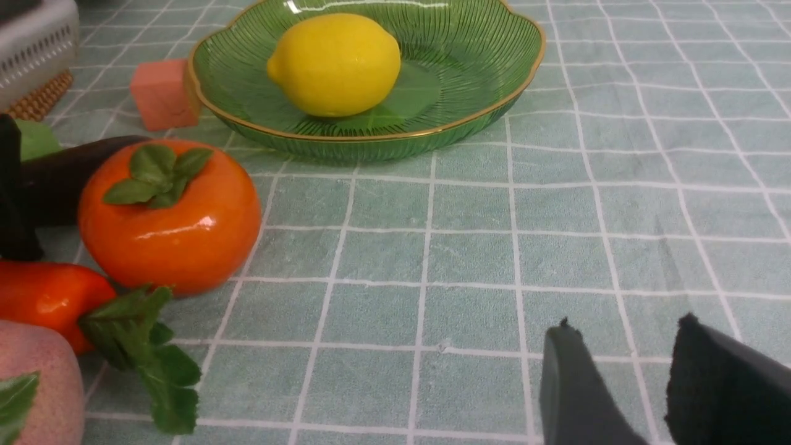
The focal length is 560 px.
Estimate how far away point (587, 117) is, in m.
0.399
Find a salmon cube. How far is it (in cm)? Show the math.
Pixel: (164, 92)
Edge pixels: (160, 61), (169, 128)
Size in pixels = √((169 - 160)² + (128 - 61)²) = 68 px
True size ≈ 4.7 cm
Distance from the camera = focal length · true size / size in pixels = 560 · 4.7 / 68 = 38.7 cm
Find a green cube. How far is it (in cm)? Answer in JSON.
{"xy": [34, 139], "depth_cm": 34.9}
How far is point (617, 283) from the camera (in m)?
0.287
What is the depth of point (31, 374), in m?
0.188
